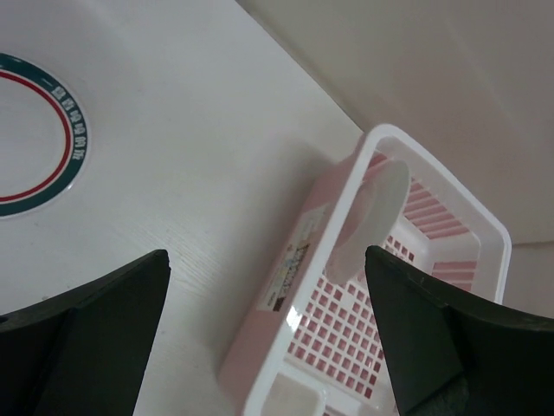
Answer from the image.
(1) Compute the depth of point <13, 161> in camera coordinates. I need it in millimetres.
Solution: approx. 355 mm
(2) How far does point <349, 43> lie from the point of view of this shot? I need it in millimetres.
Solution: approx. 519 mm
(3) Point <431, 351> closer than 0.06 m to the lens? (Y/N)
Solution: N
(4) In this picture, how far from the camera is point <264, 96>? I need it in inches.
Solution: approx. 21.0 in
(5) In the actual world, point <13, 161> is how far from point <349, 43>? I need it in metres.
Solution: approx. 0.466 m
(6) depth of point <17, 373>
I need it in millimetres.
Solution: approx. 63 mm
